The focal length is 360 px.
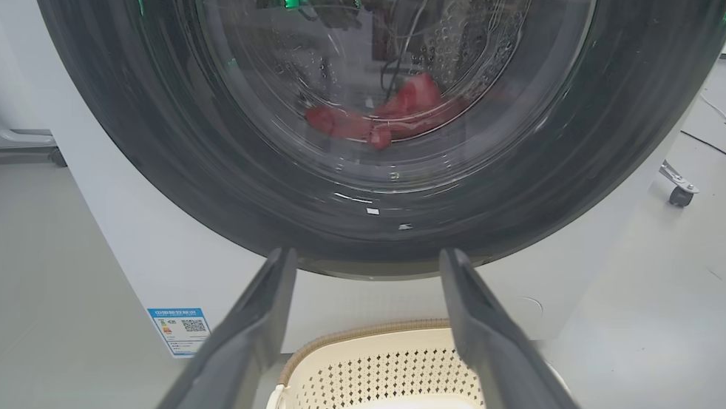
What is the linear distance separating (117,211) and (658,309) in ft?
2.723

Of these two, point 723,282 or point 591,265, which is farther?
point 723,282

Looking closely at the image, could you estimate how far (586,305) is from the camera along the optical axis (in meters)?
0.613

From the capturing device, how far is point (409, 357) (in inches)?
17.04

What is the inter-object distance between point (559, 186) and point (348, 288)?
0.248 meters

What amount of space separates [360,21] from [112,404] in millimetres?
553

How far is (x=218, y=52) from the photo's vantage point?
0.908 ft

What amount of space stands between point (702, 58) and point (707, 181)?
1019 mm

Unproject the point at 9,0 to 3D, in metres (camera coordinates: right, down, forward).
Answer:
(-0.234, -0.135, 0.227)

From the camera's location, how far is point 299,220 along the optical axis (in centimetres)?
32.1

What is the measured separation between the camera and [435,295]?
43.8cm

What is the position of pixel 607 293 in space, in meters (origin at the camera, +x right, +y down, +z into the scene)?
(0.451, 0.165, 0.638)

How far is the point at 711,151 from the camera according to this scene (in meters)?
1.097

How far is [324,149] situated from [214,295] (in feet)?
0.716

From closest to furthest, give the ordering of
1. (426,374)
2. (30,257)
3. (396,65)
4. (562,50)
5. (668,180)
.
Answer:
(562,50) < (396,65) < (426,374) < (30,257) < (668,180)

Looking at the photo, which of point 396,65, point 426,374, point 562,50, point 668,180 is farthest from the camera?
point 668,180

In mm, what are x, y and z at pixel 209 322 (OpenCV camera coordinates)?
(-188, 146, 448)

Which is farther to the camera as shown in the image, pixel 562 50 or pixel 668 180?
pixel 668 180

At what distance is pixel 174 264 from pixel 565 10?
0.433 metres

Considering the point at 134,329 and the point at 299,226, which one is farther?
the point at 134,329

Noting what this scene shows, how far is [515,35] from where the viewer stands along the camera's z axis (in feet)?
1.021

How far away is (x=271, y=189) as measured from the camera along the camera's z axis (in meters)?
0.311

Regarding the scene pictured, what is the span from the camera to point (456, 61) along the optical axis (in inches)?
13.81
